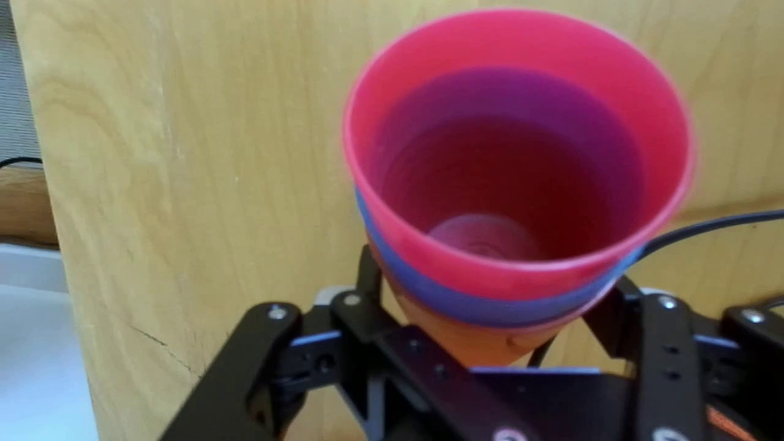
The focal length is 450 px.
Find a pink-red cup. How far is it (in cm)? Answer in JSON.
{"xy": [437, 178], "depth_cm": 16.2}
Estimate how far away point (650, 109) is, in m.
0.109
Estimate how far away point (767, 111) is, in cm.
17.9
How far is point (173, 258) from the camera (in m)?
0.233
